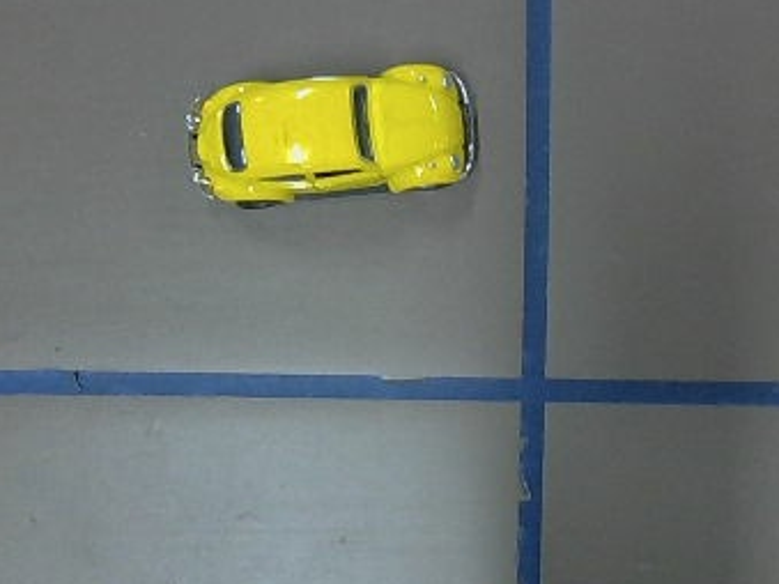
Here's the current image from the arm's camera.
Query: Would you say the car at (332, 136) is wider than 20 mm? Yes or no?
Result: yes
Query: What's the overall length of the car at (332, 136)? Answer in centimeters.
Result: 11.1 cm
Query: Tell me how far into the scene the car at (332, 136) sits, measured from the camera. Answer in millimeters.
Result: 406 mm
